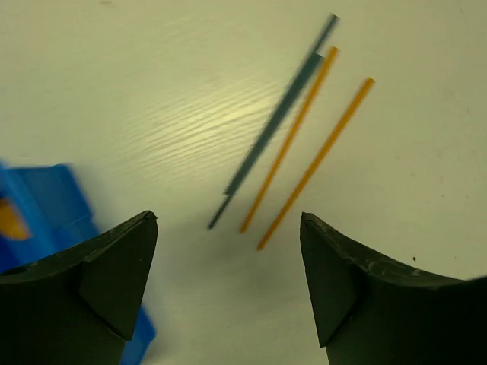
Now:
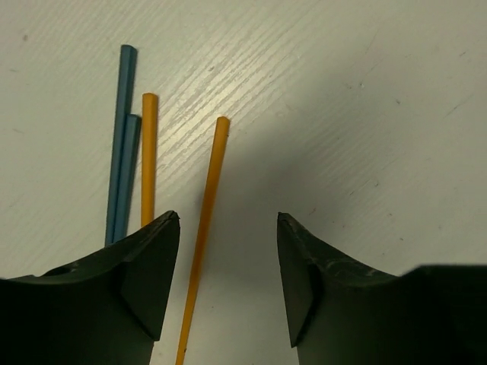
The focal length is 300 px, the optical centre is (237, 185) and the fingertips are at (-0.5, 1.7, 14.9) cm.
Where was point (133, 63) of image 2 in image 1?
[332, 26]
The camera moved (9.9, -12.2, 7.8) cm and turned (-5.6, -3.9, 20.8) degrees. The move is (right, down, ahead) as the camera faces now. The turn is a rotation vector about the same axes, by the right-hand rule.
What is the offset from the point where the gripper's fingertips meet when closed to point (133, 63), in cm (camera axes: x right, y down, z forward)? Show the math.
Same point in image 1: (332, 26)
Lens distortion: small
Without the rotation = (332, 26) rotated by (5.6, 3.9, -20.8) degrees = (287, -46)
Disparity in x = 287 - 133 = 154 px
Pixels from centre = 287 - 237 = 50 px
Depth = (focal length × move right - pixels from centre × move ahead) / disparity = (300 × 9.9 - 50 × 7.8) / 154 = (2970 - 390) / 154 = 2580 / 154 = 16.8 cm
Right of the camera = (x - centre x) × depth / focal length = (133 - 237) × 16.8 / 300 = -5.8 cm
Down from the camera = (y - centre y) × depth / focal length = (63 - 185) × 16.8 / 300 = -6.8 cm
From the fingertips = (right, down, depth) - fingertips = (-5.8, -6.8, 16.8) - (-0.5, 1.7, 14.9) = (-5.3, -8.5, 1.9) cm
Is that point where the fingertips would close? no
